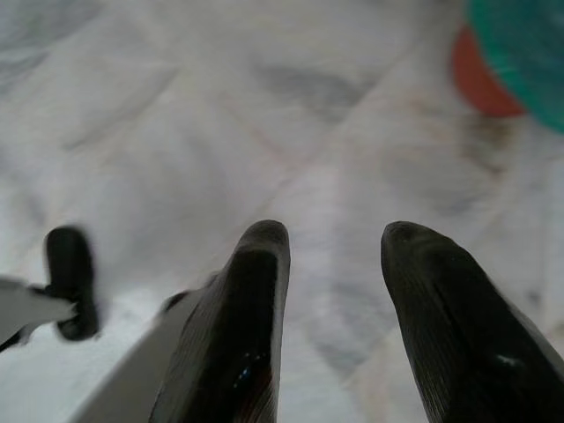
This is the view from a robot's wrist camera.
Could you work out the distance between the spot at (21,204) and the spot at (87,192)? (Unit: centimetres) They're about 12 centimetres apart.
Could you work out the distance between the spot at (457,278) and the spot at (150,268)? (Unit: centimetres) They're about 63 centimetres apart.
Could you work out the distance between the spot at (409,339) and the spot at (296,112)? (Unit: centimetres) They're about 58 centimetres apart.
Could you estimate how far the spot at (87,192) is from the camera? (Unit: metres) About 0.63 metres.
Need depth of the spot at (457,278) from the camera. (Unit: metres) 0.07 metres or so.
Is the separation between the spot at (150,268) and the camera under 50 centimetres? No.
